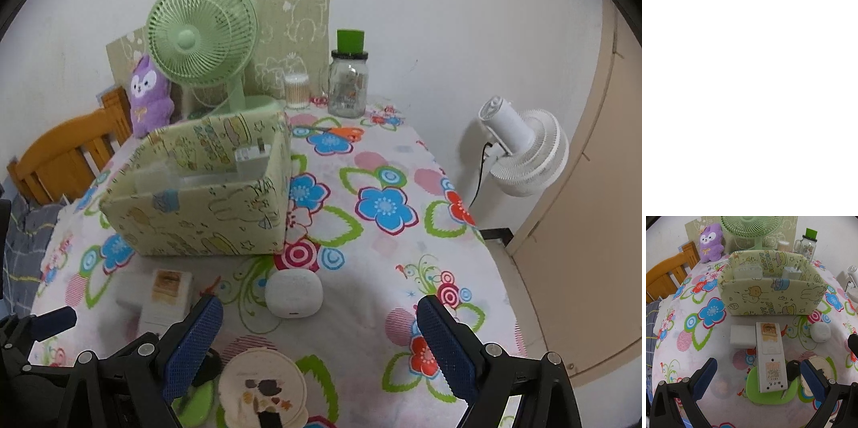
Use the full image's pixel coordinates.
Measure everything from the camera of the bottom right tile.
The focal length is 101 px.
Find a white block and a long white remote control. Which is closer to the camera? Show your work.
White block: at (742, 336), depth ≈ 17.6 cm
Long white remote control: at (771, 357), depth ≈ 15.3 cm
Compare the depths: 15.3 < 17.6
Answer: long white remote control
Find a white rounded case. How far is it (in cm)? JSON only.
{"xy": [820, 331], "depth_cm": 18.6}
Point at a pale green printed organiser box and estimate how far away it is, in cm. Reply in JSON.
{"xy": [771, 297], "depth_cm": 16.4}
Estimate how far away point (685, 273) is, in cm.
47.2
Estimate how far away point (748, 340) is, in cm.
17.3
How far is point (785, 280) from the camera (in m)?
0.135
